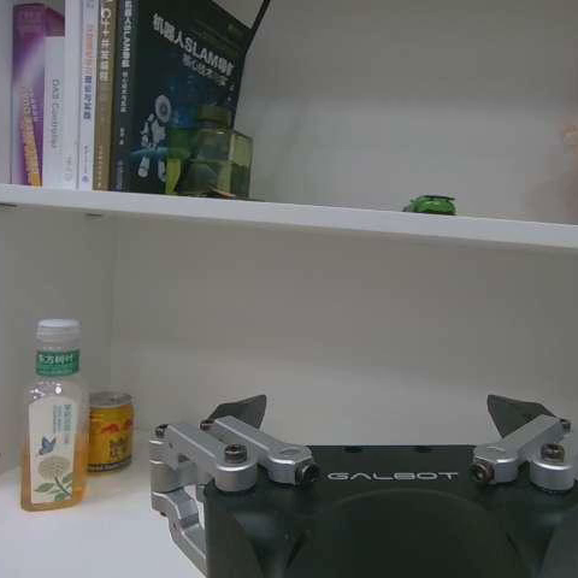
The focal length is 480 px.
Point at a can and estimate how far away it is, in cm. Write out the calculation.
Pixel: (108, 431)
Edges: (110, 470), (111, 392)
Apparent size = sqrt((111 - 110)**2 + (470 - 392)**2) = 78 px
Actual size ~ 9.8 cm
Distance from the camera = focal length * actual size / apparent size = 480 * 9.8 / 78 = 60.3 cm
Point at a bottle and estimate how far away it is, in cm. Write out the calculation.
Pixel: (51, 416)
Edges: (52, 508), (62, 320)
Apparent size = sqrt((62 - 52)**2 + (508 - 320)**2) = 188 px
Actual size ~ 20.3 cm
Distance from the camera = focal length * actual size / apparent size = 480 * 20.3 / 188 = 51.8 cm
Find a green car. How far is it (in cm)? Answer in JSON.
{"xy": [430, 205], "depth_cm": 44.3}
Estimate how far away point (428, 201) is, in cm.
44.7
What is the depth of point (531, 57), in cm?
58.4
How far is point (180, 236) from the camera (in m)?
0.697
